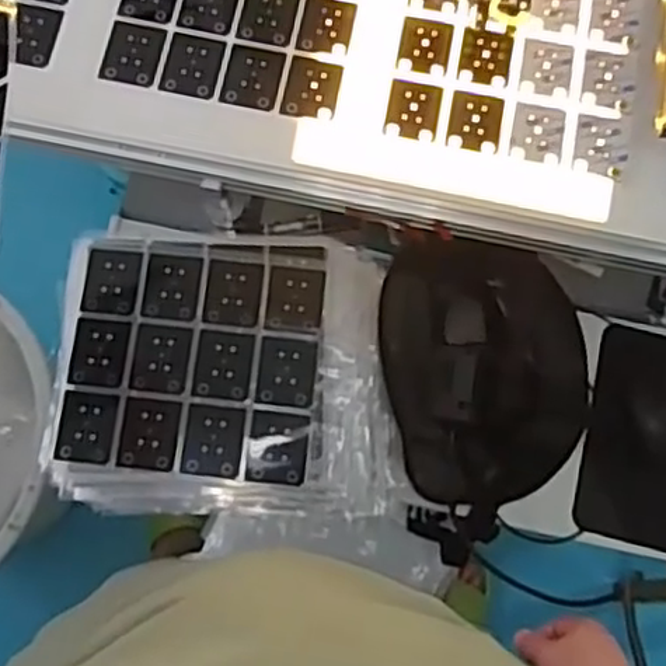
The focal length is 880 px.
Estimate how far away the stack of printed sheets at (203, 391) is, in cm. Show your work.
Edges: (57, 375), (319, 375)
True size ≈ 25.8 cm
Apparent size = 319 − 57 = 262 px
Distance from the camera = focal length × true size / apparent size = 880 × 25.8 / 262 = 86.7 cm
